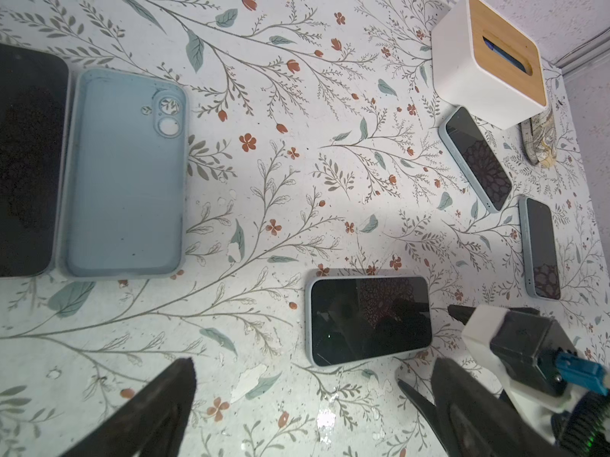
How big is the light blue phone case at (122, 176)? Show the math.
True size ≈ 15.4 cm
Edge pixels: (118, 278), (128, 73)
Apparent size = sqrt((128 - 118)^2 + (278 - 73)^2) = 205 px
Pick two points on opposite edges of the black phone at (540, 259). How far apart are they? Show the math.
True size ≈ 14.6 cm
Edge pixels: (535, 200), (544, 298)
Apparent size = sqrt((544 - 535)^2 + (298 - 200)^2) = 98 px
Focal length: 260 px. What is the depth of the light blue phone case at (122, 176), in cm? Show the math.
Distance from the camera = focal length * true size / apparent size = 260 * 15.4 / 205 = 19.5 cm
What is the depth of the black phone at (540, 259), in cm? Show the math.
Distance from the camera = focal length * true size / apparent size = 260 * 14.6 / 98 = 38.7 cm
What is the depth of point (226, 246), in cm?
21.6
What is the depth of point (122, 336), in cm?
17.8
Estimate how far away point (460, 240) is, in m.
0.33
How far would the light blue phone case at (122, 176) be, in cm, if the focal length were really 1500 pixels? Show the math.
Distance from the camera = focal length * true size / apparent size = 1500 * 15.4 / 205 = 112.7 cm
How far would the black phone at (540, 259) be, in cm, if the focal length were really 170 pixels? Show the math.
Distance from the camera = focal length * true size / apparent size = 170 * 14.6 / 98 = 25.3 cm
